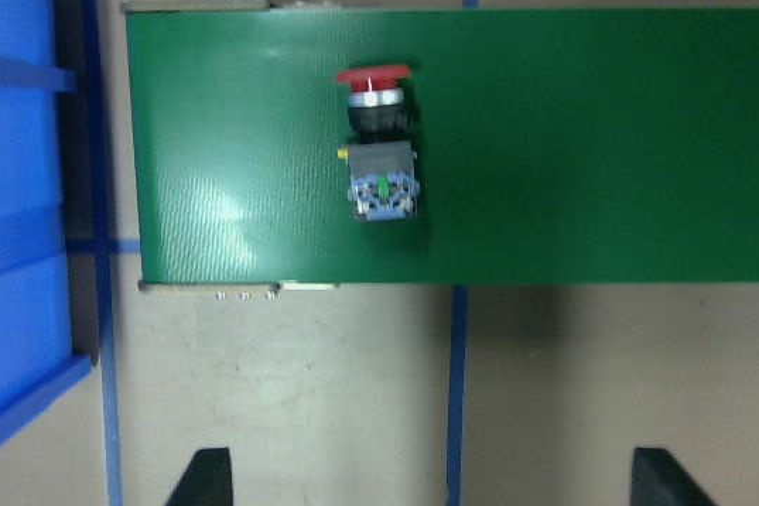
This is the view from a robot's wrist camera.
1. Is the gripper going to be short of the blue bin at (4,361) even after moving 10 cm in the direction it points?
yes
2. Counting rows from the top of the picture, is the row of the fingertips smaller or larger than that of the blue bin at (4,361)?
larger
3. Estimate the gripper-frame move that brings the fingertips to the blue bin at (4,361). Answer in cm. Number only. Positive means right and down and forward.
-23, 4, 20
